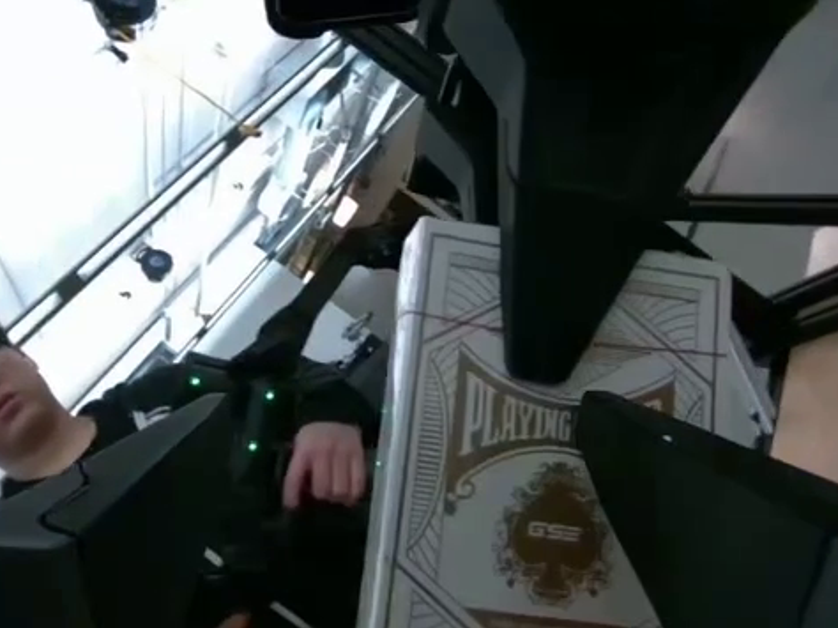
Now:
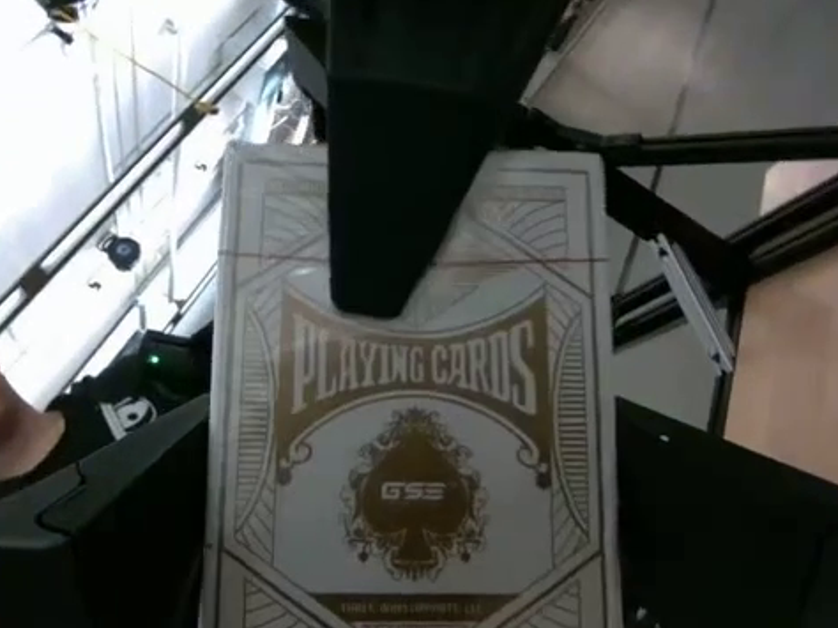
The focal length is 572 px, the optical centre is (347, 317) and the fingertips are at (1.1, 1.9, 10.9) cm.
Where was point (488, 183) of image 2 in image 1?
[635, 278]
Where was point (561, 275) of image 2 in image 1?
[688, 364]
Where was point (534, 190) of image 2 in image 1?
[673, 289]
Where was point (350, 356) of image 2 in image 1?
[511, 412]
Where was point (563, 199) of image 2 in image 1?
[696, 299]
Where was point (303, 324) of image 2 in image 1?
[474, 381]
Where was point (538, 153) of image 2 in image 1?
[677, 256]
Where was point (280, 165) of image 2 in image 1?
[460, 241]
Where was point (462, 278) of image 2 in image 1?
[608, 357]
